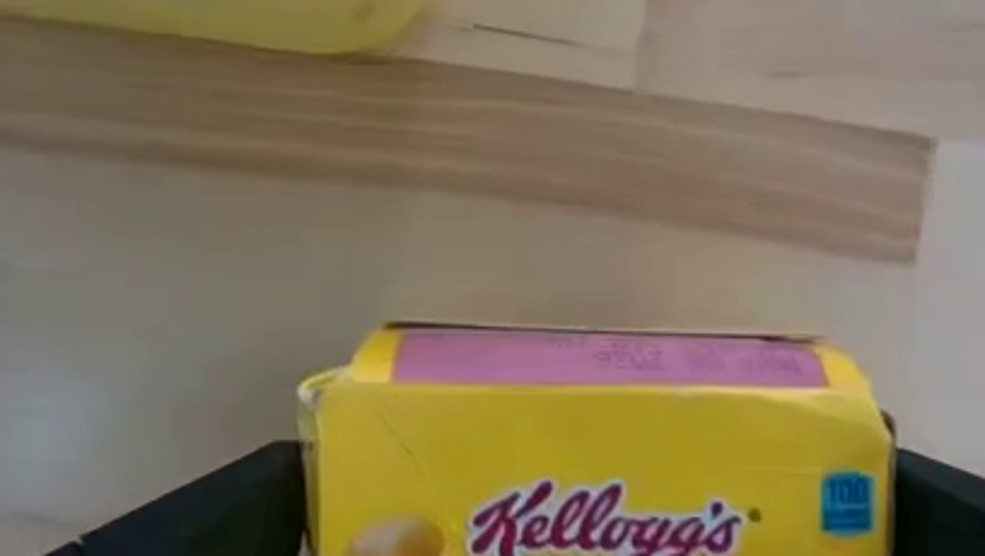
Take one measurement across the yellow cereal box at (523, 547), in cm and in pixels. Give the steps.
Actual size: about 6.9 cm
Endpoints: (315, 547), (887, 547)
Size in pixels = 887 - 315 = 572 px
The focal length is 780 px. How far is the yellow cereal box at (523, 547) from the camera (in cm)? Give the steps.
Distance = focal length * actual size / size in pixels = 780 * 6.9 / 572 = 9.4 cm
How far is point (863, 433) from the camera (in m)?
0.093
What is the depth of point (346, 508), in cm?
9.5
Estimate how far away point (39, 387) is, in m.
0.138
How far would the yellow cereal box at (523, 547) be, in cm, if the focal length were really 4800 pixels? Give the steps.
Distance = focal length * actual size / size in pixels = 4800 * 6.9 / 572 = 57.9 cm
